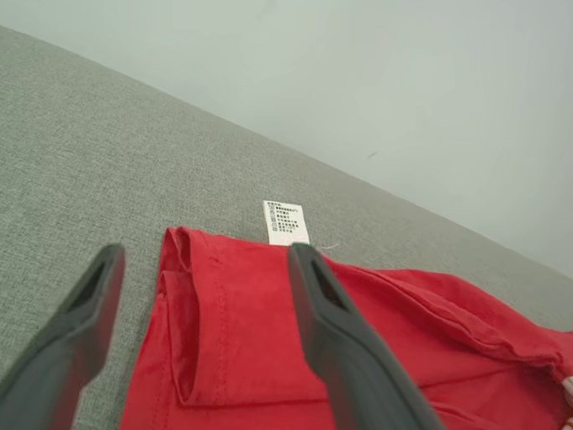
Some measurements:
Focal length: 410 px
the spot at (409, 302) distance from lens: 264 millimetres
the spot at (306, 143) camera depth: 662 millimetres
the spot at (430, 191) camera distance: 738 millimetres
